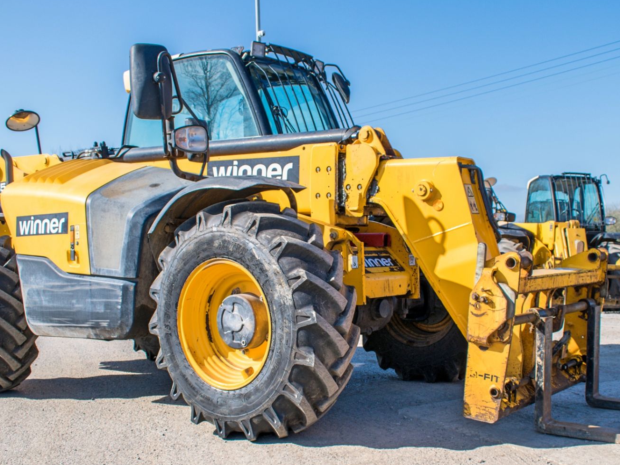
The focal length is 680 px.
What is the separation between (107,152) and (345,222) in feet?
8.43

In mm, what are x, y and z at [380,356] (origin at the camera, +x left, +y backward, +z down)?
(-665, -6406, 1176)

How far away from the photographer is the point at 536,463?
371 centimetres

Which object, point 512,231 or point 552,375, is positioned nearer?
point 552,375

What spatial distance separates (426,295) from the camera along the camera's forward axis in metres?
5.99

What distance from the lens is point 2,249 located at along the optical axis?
6.02 meters

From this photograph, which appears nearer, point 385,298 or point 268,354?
point 268,354

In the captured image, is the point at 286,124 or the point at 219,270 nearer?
the point at 219,270

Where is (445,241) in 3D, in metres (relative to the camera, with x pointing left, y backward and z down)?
(-0.95, -4.72, 0.06)

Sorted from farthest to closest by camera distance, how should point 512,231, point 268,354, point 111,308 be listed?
point 512,231 > point 111,308 > point 268,354

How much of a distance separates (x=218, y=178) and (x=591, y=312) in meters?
2.82

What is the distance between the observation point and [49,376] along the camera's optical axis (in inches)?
273

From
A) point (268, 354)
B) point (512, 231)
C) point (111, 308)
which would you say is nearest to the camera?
point (268, 354)

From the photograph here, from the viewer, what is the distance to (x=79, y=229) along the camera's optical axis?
5.35 metres

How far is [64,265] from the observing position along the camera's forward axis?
5.46 meters

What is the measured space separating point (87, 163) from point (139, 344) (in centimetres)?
168

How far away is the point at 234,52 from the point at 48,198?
1931 mm

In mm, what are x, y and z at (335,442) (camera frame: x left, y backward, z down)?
(-160, -4218, 1304)

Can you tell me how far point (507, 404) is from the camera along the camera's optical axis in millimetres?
4156

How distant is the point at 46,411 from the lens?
5365 millimetres

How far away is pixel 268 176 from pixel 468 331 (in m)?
1.94

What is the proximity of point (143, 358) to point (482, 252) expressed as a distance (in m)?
4.96

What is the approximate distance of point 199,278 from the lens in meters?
4.56
